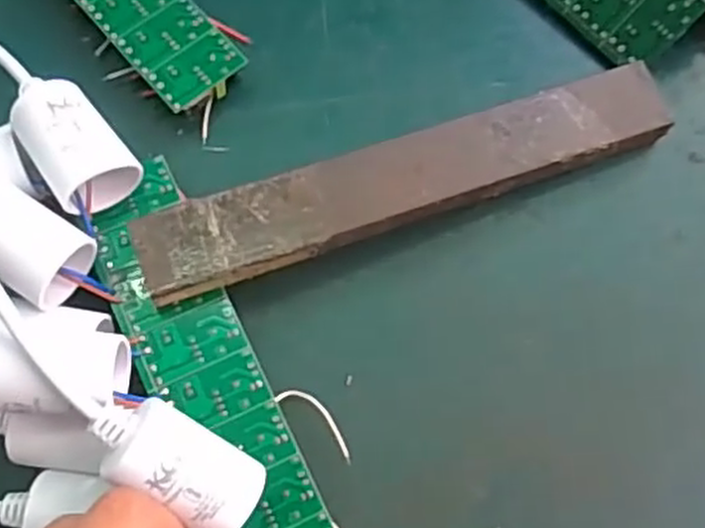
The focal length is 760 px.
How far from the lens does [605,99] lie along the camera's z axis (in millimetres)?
302

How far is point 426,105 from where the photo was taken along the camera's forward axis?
31.6 cm

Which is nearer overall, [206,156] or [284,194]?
[284,194]

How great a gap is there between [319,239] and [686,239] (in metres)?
0.147

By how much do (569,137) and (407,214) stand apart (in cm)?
7.0

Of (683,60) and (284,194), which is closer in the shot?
(284,194)

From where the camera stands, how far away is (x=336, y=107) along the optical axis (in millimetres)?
313

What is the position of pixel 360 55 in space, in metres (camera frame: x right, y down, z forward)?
(0.003, -0.087, 0.321)

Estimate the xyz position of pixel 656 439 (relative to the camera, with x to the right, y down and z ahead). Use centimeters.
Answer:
(11.1, 6.5, 28.4)

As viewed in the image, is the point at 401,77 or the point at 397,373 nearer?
the point at 397,373

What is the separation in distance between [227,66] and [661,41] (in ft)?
0.574

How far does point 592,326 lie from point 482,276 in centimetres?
4.6

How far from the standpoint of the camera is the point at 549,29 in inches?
12.84

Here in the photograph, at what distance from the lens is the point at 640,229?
0.306 meters

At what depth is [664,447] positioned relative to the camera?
0.283 m

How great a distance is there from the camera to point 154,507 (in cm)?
21.4

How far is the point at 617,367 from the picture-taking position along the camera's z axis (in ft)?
0.953

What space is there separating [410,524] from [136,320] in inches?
4.76

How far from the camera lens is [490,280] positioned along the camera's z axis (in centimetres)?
29.5

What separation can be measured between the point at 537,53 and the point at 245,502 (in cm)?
21.6

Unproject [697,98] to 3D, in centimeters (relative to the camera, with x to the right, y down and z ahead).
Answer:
(14.4, -6.9, 32.4)
